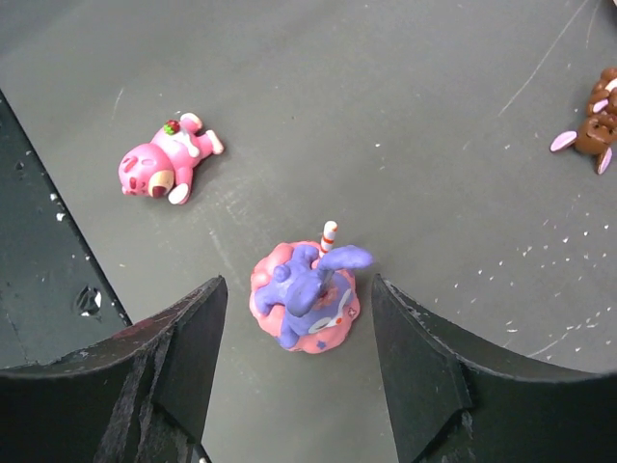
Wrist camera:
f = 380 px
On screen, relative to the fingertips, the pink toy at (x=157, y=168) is higher.
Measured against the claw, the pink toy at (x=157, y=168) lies left.
